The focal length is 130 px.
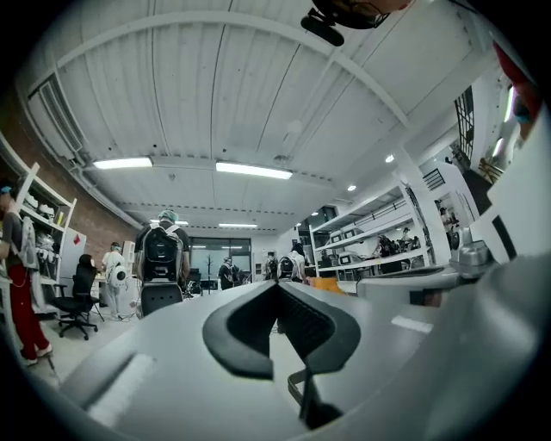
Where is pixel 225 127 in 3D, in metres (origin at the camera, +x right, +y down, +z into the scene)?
(-0.686, -1.294, 1.583)

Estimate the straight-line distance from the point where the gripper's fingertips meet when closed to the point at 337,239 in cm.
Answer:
262.4

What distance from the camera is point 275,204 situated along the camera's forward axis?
3818 mm

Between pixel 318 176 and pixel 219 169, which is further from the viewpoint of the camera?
pixel 318 176

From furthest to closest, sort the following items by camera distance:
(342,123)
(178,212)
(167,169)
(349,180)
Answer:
(178,212) → (349,180) → (167,169) → (342,123)

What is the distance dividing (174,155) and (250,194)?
188.0cm

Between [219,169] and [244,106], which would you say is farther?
[219,169]

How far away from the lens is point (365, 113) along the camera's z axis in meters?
1.374

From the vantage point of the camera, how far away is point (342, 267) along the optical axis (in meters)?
1.995

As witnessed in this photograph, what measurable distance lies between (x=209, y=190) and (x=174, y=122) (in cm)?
174.8

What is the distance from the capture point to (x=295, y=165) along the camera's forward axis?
245.4 cm

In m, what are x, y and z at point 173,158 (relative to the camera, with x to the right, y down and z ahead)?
(-1.798, -1.043, 1.868)

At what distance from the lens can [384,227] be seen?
142.0 cm

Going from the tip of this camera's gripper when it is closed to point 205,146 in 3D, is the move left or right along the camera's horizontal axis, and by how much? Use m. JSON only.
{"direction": "left", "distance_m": 1.131}

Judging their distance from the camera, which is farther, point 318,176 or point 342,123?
point 318,176

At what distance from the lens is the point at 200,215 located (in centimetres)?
398.8

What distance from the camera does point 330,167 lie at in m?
2.533

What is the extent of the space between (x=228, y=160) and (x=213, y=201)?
1592mm

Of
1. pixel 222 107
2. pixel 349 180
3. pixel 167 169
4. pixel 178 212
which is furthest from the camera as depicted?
pixel 178 212

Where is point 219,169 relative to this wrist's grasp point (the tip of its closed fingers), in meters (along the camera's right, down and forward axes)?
(-0.835, -0.788, 1.734)

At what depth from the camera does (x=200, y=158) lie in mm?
2044

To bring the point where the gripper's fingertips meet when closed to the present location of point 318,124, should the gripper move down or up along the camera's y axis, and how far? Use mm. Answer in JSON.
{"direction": "up", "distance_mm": 1440}

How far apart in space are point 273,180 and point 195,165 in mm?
1598

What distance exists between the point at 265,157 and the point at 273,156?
5.52 inches

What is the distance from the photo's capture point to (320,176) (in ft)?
9.132

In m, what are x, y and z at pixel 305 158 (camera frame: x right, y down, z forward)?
(0.591, -1.109, 2.277)

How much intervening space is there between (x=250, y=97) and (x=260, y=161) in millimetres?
1132
